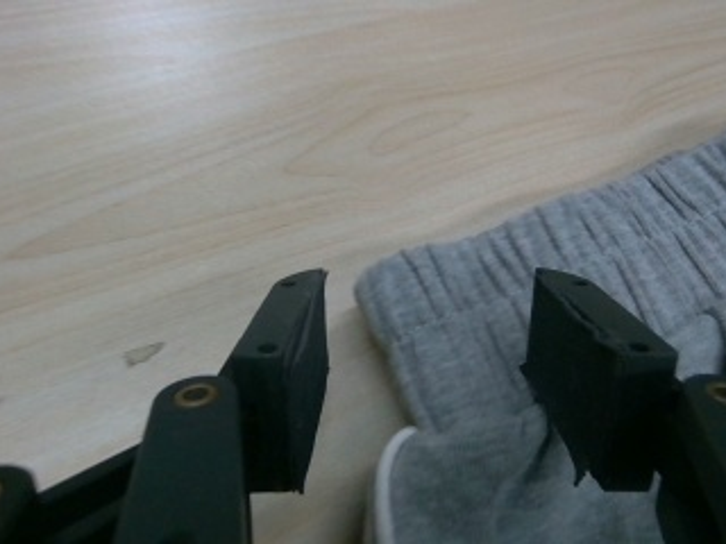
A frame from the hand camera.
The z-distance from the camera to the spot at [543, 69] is 17.2 centimetres.
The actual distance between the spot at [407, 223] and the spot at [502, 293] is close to 3.8 centimetres.
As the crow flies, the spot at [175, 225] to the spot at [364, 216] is 5.1 centimetres.
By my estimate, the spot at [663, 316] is 12.0 centimetres from the camera.
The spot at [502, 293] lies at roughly 11.6 centimetres from the camera.
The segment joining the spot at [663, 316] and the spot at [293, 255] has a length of 9.7 centimetres.
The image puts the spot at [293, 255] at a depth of 13.5 centimetres.
